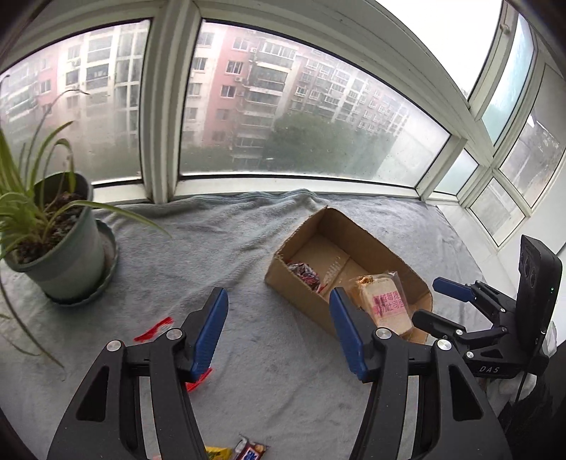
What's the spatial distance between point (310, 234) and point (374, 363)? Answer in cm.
approx. 31.5 cm
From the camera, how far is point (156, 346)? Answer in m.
approx. 0.062 m
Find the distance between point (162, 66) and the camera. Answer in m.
approx. 0.163 m
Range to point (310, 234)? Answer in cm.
approx. 37.2 cm
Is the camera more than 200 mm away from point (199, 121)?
yes
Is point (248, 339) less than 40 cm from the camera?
yes
